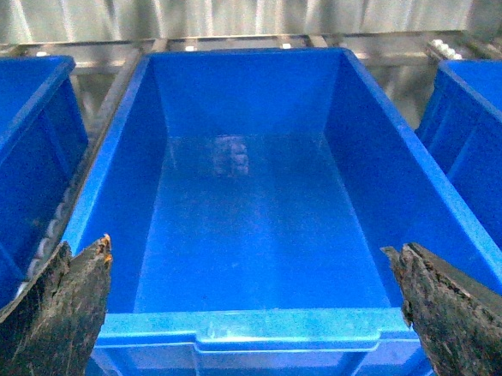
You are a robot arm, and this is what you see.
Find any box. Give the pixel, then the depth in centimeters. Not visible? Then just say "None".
236,329, 22.3 centimetres
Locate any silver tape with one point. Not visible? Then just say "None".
None
